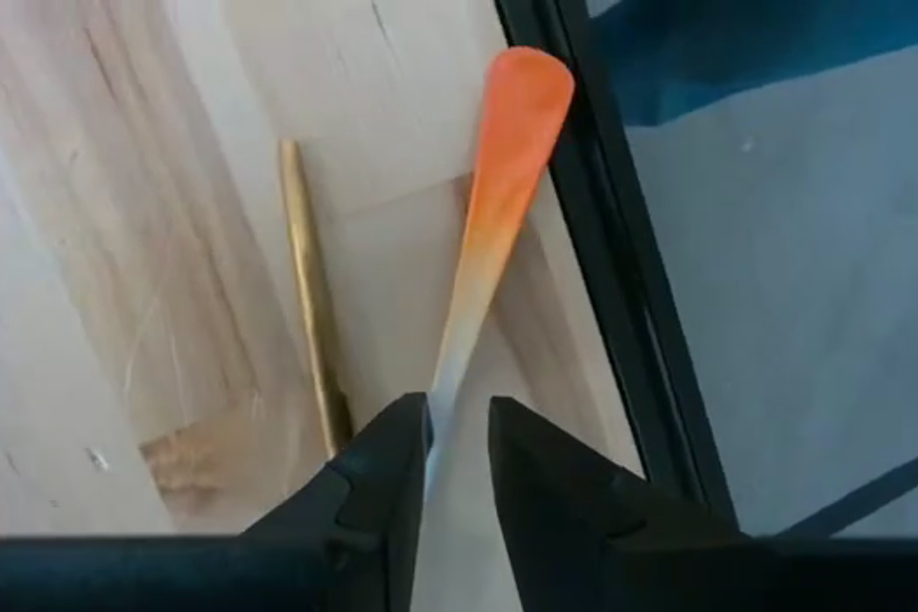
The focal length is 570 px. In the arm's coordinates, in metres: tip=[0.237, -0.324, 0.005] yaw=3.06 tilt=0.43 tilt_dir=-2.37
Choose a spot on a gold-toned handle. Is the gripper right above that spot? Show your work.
Gold-toned handle: pixel (315, 298)
Where the gripper would land: (441, 411)
Error right in the image ~ -0.026 m
Error up in the image ~ 0.024 m
Image right, in the arm's axes = (cos(yaw), sin(yaw)) = (cos(3.06), sin(3.06)) = (-0.997, 0.082)
Image up, in the arm's axes = (-sin(yaw), cos(yaw)) = (-0.082, -0.997)
Move = error right * image right + error up * image up = -0.026 * (-0.997, 0.082) + 0.024 * (-0.082, -0.997) = (0.024, -0.026) m
Goal = tip + move = (0.237, -0.324) + (0.024, -0.026) = (0.261, -0.350) m
Distance to move = sqrt(0.024**2 + (-0.026)**2) = 0.035 m
Lined up (within 0.02 m)? 0.035 >= 0.02, so no
